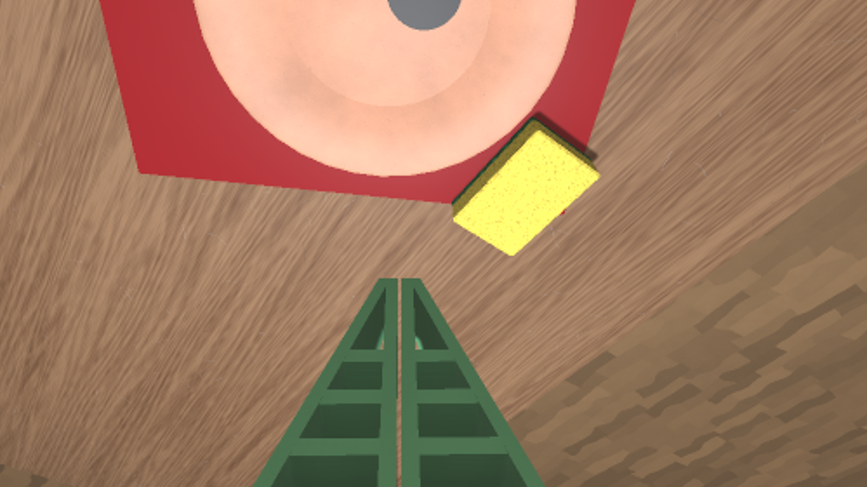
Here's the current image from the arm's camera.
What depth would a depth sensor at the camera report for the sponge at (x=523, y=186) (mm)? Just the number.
389
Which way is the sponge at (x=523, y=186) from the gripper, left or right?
right
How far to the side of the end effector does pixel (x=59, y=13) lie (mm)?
245 left
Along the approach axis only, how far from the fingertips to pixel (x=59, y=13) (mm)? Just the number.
292
